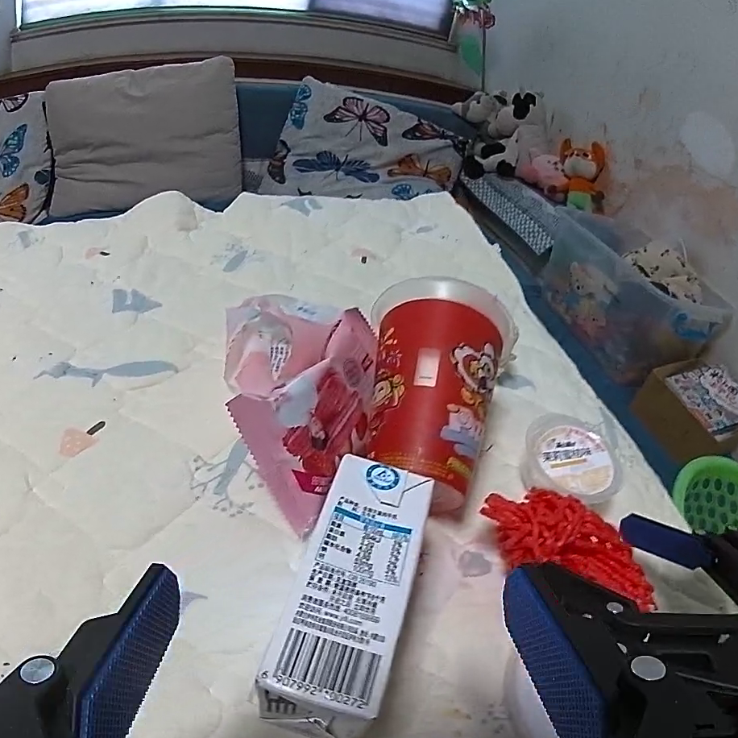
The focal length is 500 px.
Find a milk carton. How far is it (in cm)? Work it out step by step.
Location: (340, 601)
Endpoints: (294, 583), (404, 618)
Size in the image = √((404 - 294)² + (618 - 583)²) = 115 px
Physical size ≈ 4.0 cm
Distance from the camera = focal length × physical size / size in the image = 500 × 4.0 / 115 = 17.4 cm
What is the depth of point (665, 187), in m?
0.975
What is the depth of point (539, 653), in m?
0.092
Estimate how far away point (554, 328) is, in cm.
106.9
